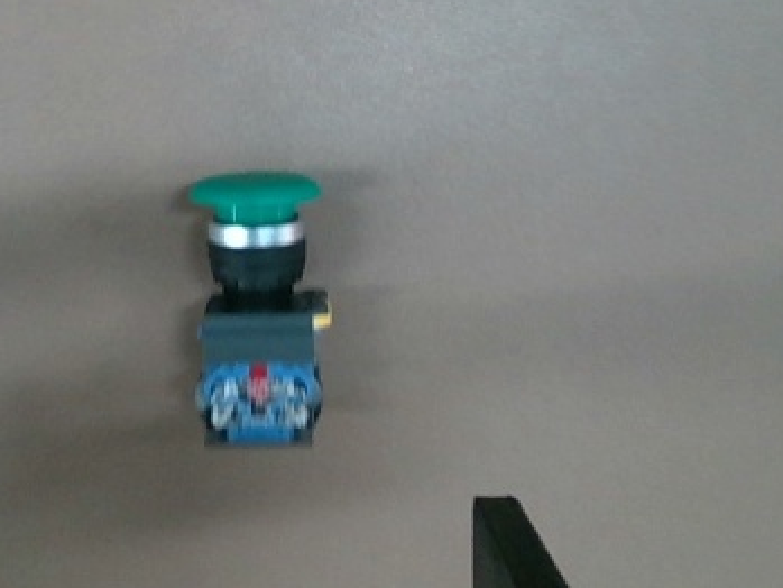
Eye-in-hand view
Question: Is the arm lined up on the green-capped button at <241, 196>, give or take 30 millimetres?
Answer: no

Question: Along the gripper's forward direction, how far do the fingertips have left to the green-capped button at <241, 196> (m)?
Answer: 0.105

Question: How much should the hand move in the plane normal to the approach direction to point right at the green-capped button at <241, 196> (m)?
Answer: 0.002 to the right, 0.049 up

